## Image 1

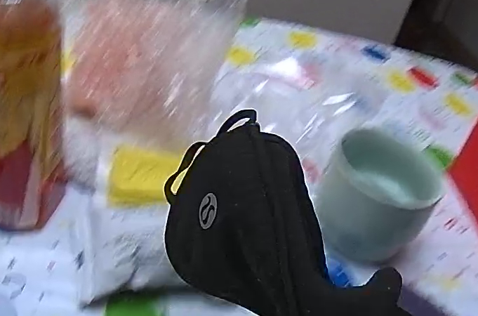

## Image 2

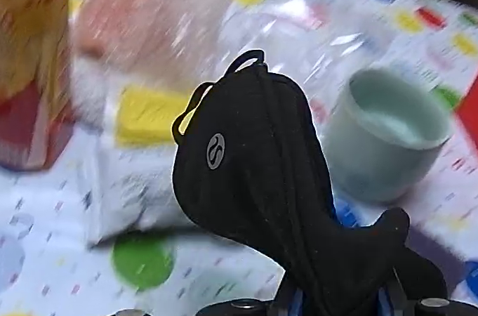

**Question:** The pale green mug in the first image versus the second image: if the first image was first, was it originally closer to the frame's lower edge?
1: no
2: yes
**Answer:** 2

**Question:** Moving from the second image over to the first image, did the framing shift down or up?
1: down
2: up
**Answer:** 2

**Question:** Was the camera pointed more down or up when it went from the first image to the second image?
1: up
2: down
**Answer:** 2

